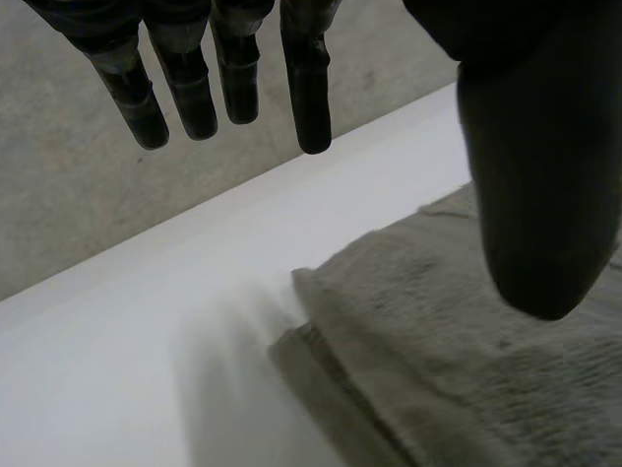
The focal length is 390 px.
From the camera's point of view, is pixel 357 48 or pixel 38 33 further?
pixel 357 48

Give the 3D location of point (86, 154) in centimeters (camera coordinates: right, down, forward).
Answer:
(-31.9, -11.2, 54.6)

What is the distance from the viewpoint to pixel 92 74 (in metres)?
0.527

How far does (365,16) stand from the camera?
2.213 feet

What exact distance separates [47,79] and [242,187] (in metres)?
0.294

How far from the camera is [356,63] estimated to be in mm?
688

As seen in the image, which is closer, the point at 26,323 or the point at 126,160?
the point at 26,323

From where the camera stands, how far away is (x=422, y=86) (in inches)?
29.79

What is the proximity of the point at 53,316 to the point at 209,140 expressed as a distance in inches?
13.14

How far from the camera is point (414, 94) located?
0.752m

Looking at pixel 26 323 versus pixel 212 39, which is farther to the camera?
pixel 212 39

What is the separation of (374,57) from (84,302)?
1.986 feet

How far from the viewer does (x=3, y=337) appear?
0.403 m

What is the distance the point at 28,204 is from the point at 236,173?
0.971ft

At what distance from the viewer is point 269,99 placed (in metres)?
0.638

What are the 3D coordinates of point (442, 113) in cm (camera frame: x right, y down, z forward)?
(20.6, -18.8, 60.6)

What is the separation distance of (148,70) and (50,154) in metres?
0.178

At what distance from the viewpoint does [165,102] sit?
572mm

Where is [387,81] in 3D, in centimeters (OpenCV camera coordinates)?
(14.3, -28.4, 72.2)

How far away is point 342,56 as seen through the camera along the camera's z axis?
2.212 feet

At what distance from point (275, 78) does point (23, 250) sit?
0.455 m
